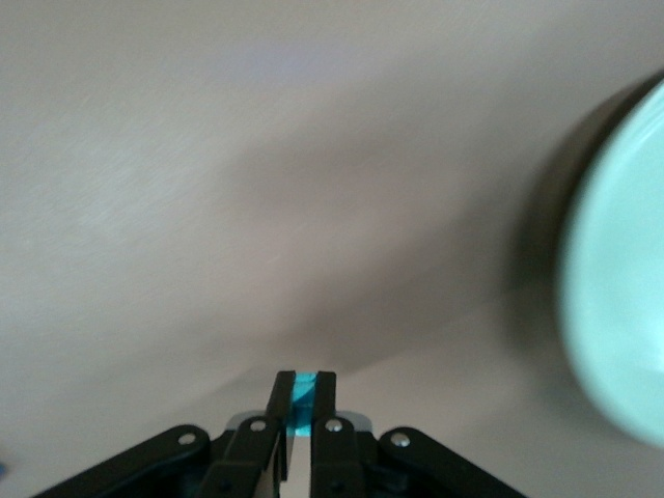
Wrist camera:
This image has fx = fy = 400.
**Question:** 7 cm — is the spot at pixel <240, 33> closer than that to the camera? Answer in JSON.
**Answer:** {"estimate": false}

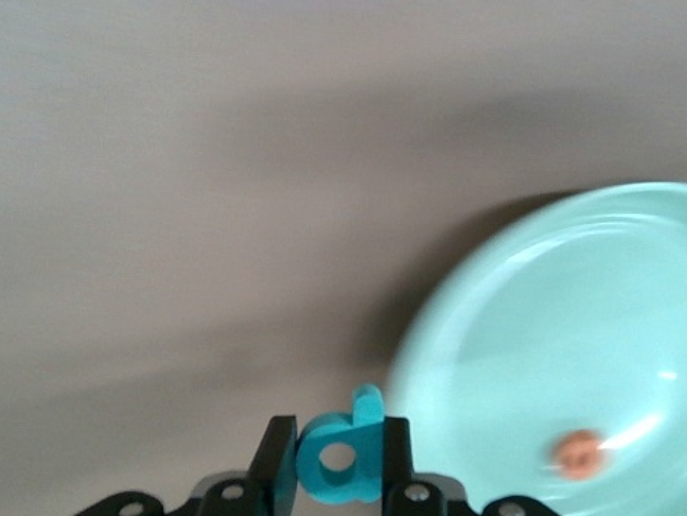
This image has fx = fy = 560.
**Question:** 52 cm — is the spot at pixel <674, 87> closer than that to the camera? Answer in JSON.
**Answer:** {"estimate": true}

